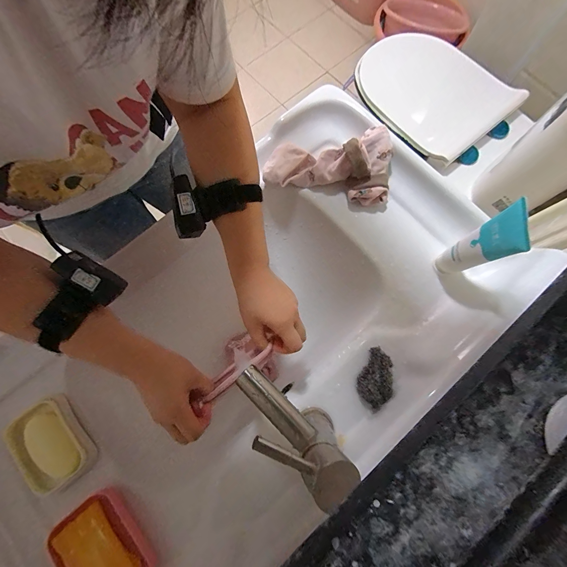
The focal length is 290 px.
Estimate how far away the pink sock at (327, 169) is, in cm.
47.6
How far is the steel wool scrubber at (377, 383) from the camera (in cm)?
40.3
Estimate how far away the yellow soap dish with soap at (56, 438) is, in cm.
39.9
